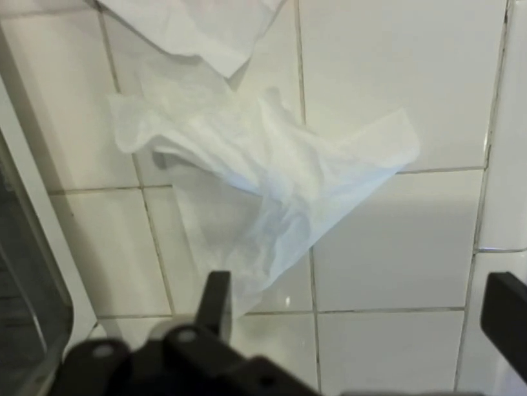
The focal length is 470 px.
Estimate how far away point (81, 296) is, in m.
0.347
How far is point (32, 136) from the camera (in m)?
0.315
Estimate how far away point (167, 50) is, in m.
0.272
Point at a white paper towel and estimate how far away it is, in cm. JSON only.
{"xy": [269, 182], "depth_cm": 31.5}
